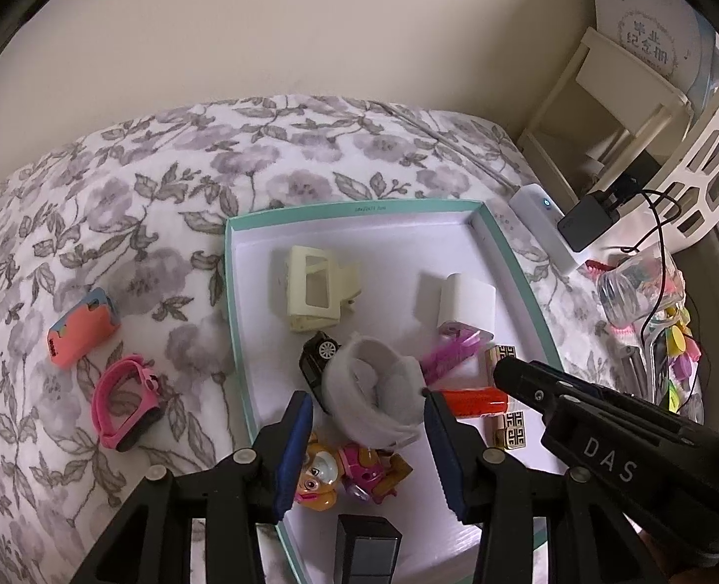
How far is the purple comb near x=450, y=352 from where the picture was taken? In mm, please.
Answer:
190 millimetres
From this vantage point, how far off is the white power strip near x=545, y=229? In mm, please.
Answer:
299 millimetres
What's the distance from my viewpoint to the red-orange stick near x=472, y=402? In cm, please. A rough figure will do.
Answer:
18 centimetres
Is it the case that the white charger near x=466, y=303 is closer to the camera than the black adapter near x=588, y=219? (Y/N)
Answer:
Y
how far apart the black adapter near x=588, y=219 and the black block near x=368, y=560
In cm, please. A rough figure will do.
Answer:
35 centimetres
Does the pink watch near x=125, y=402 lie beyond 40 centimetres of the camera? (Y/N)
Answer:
N
